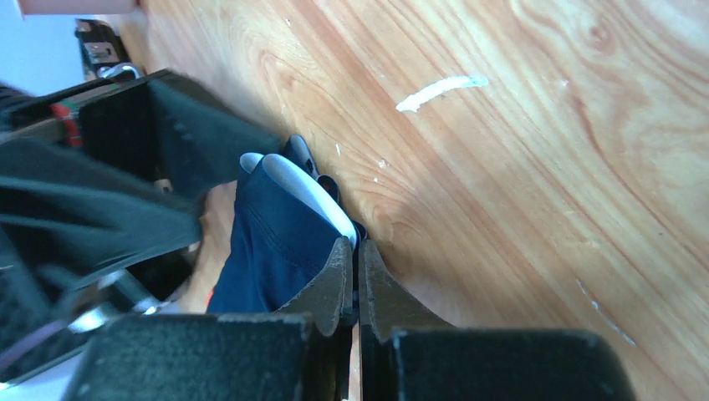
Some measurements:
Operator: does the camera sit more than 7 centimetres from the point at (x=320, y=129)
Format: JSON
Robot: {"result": true}
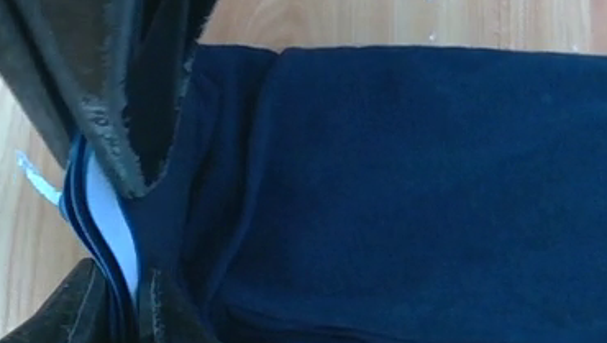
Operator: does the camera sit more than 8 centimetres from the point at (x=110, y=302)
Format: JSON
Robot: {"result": true}
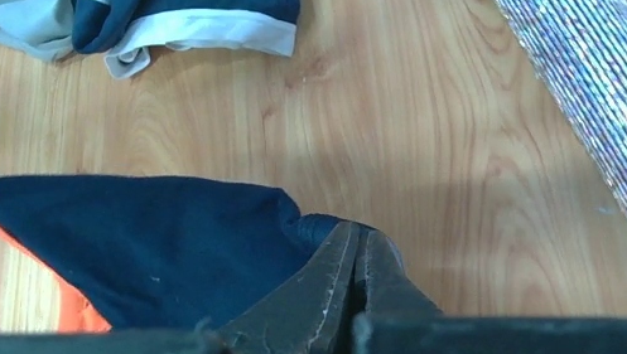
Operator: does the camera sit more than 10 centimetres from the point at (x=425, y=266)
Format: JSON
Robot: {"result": true}
